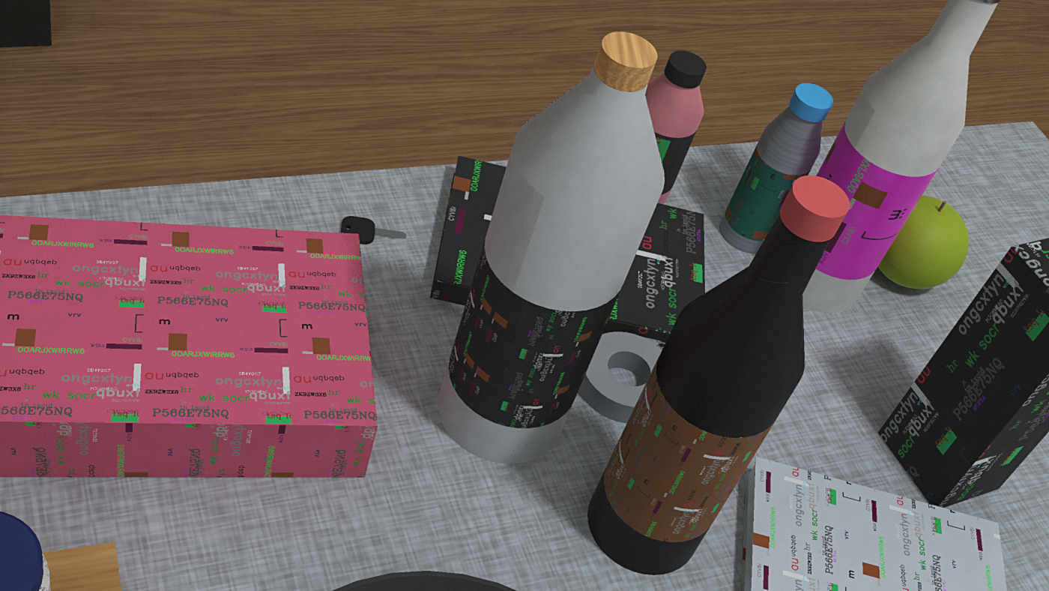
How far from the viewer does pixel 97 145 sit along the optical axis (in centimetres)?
191.3

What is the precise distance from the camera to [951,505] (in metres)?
0.926

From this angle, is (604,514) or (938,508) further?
(938,508)

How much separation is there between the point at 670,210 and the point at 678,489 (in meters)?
0.340

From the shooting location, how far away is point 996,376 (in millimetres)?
845

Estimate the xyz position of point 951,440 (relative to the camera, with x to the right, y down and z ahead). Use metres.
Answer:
(0.295, 0.100, 0.892)

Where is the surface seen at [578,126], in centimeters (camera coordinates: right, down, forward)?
(2.8, -9.0, 68.3)

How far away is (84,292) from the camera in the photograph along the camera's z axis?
0.803 m

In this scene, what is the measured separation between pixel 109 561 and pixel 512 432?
0.858 ft

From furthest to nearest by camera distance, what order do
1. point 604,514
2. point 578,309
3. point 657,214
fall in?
point 657,214 → point 604,514 → point 578,309

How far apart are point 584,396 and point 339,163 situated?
1178mm

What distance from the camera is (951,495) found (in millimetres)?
908

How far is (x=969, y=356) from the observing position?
86.3 centimetres

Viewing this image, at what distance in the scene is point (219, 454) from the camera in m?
0.784

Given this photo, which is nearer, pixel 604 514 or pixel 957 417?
pixel 604 514

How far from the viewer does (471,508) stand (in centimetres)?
83.0

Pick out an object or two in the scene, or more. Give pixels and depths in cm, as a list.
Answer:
- bottle [714,394]: 69.9 cm

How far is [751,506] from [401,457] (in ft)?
0.782
